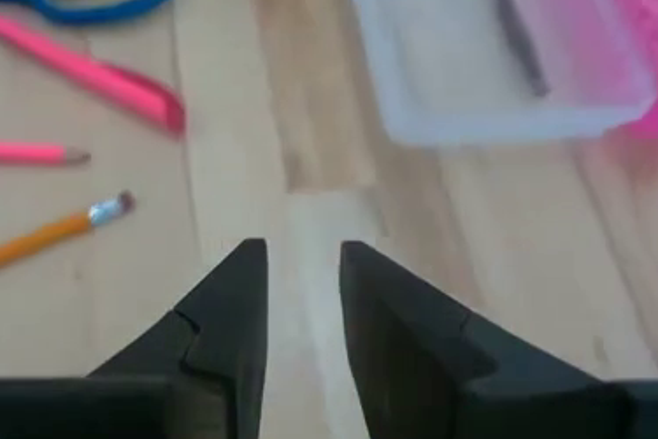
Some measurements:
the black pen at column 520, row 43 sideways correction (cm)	right: 14
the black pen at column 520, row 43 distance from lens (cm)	32
